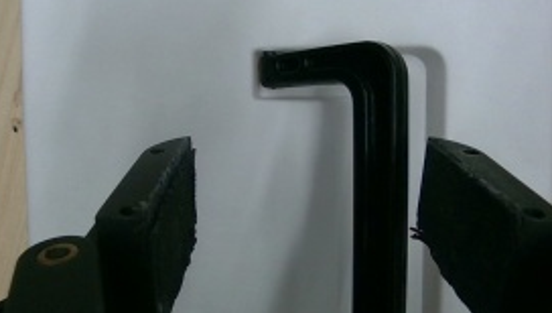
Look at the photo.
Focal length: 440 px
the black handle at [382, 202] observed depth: 0.11 meters
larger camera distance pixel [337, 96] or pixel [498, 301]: Pixel [337, 96]
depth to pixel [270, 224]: 0.15 meters
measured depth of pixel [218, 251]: 0.15 meters
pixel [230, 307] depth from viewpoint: 0.15 meters
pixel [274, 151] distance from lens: 0.14 meters
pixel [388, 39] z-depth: 0.14 meters
